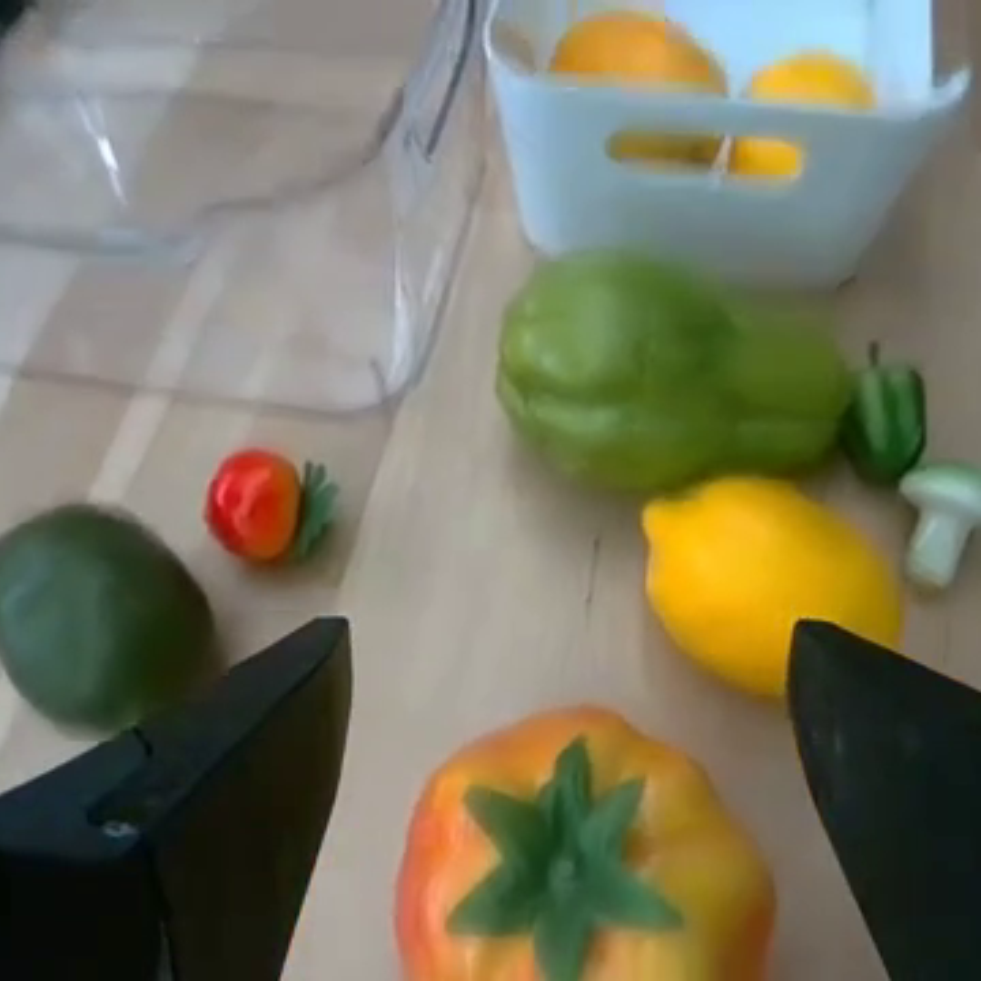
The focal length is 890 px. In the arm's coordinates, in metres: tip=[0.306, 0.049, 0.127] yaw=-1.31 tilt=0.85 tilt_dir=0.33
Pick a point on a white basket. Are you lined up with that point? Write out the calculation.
White basket: at (726, 189)
Where the gripper would land if it went straight down: (583, 783)
Error right in the image ≈ 0.053 m
Error up in the image ≈ 0.177 m
Image right, in the arm's axes = (cos(yaw), sin(yaw)) = (cos(-1.31), sin(-1.31)) = (0.258, -0.966)
Image up, in the arm's axes = (-sin(yaw), cos(yaw)) = (0.966, 0.258)
Move = error right × image right + error up × image up = 0.053 × (0.258, -0.966) + 0.177 × (0.966, 0.258) = (0.185, -0.006) m
Goal = tip + move = (0.306, 0.049) + (0.185, -0.006) = (0.491, 0.043) m
Distance to move = √(0.185² + (-0.006)²) = 0.185 m
Lined up (within 0.02 m)? 0.185 ≥ 0.02, so no
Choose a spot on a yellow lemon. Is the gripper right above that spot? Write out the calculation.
Yellow lemon: at (769, 579)
Where the gripper would land if it went straight down: (583, 783)
Error right in the image ≈ 0.047 m
Error up in the image ≈ 0.049 m
Image right, in the arm's axes = (cos(yaw), sin(yaw)) = (cos(-1.31), sin(-1.31)) = (0.258, -0.966)
Image up, in the arm's axes = (-sin(yaw), cos(yaw)) = (0.966, 0.258)
Move = error right × image right + error up × image up = 0.047 × (0.258, -0.966) + 0.049 × (0.966, 0.258) = (0.059, -0.033) m
Goal = tip + move = (0.306, 0.049) + (0.059, -0.033) = (0.365, 0.016) m
Distance to move = √(0.059² + (-0.033)²) = 0.068 m
Lined up (within 0.02 m)? 0.068 ≥ 0.02, so no
